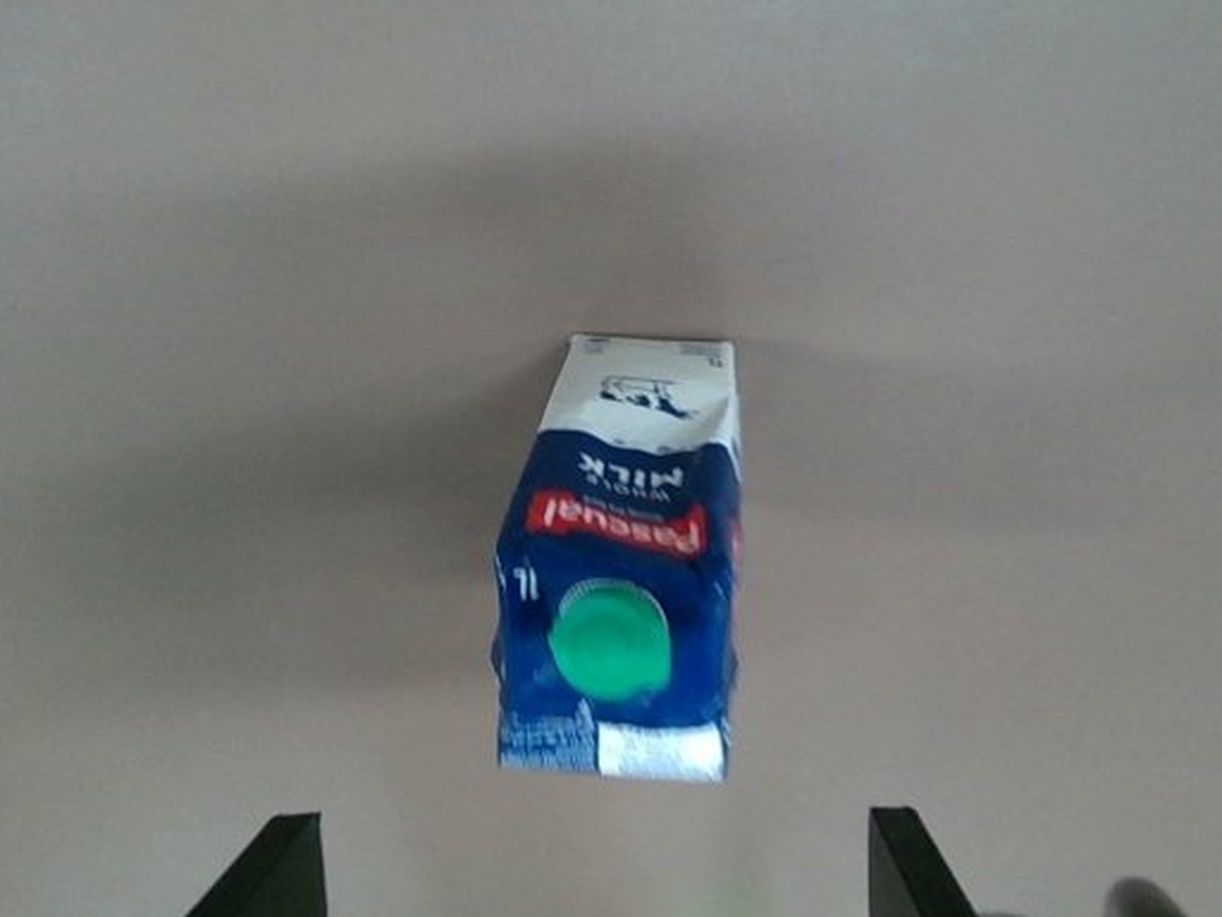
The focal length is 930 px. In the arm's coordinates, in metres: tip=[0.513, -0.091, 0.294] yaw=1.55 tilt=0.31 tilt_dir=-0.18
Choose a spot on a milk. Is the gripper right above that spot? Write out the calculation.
Milk: pixel (616, 605)
Going straight down, the gripper lands at: (645, 453)
Gap right in the image ≈ -0.005 m
Gap up in the image ≈ -0.014 m
Image right, in the arm's axes = (cos(yaw), sin(yaw)) = (cos(1.55), sin(1.55)) = (0.021, 1.000)
Image up, in the arm's axes = (-sin(yaw), cos(yaw)) = (-1.000, 0.021)
Move = gap right × image right + gap up × image up = -0.005 × (0.021, 1.000) + (-0.014) × (-1.000, 0.021) = (0.014, -0.005) m
Target = tip + move = (0.513, -0.091) + (0.014, -0.005) = (0.527, -0.096) m
Distance to move = √(0.014² + (-0.005)²) = 0.015 m
Lined up (within 0.02 m)? 0.015 < 0.02, so yes
